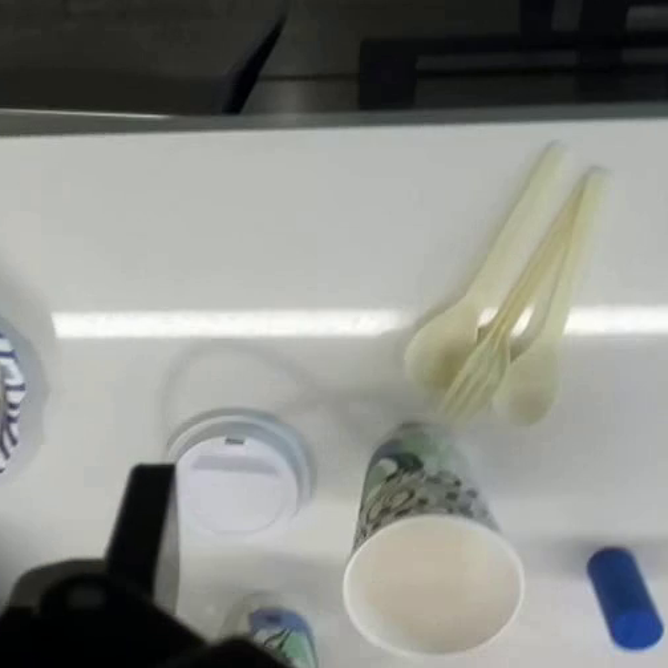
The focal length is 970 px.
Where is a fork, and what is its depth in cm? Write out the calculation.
Pixel: (474, 385)
Endpoints: (452, 421), (574, 225)
Size in pixels = sqrt((574 - 452)^2 + (421 - 225)^2) = 231 px
Real size: about 12.6 cm
Distance from the camera = focal length * real size / size in pixels = 970 * 12.6 / 231 = 52.9 cm
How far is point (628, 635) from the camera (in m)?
0.540
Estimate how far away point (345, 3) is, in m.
1.225
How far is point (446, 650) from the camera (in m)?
0.500
